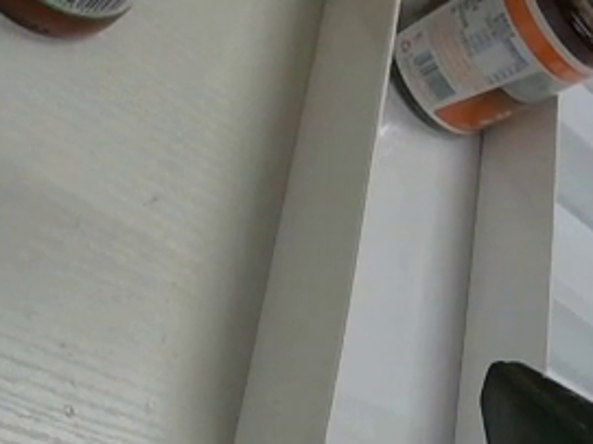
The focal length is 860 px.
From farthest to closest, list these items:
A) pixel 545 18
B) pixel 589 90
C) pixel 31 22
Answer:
1. pixel 589 90
2. pixel 545 18
3. pixel 31 22

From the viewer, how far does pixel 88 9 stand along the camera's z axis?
0.770 feet

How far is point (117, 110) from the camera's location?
0.835ft

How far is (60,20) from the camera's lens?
237mm

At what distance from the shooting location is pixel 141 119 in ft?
0.853

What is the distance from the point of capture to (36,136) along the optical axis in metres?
0.234

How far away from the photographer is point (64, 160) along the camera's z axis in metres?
0.238

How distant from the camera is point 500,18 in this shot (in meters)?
0.303

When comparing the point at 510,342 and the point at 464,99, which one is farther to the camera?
the point at 464,99

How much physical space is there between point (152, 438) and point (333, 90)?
13.2 centimetres

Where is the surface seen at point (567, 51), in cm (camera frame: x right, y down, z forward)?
(9.2, -5.7, 29.7)

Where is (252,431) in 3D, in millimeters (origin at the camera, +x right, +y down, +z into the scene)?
(-12, 59, 236)

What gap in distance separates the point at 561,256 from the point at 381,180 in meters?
0.109

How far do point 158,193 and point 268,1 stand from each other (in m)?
0.096

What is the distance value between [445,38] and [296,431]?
16.7 cm

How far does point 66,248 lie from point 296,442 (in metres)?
0.081

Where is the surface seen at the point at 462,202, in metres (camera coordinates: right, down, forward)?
(0.067, -0.007, 0.349)

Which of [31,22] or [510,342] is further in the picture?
[510,342]

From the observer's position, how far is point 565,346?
0.337 metres

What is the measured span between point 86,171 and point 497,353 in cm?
15.8

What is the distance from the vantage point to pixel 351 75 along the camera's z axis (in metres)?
0.287

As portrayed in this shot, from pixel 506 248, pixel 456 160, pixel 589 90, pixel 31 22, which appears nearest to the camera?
pixel 31 22

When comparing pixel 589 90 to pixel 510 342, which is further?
pixel 589 90
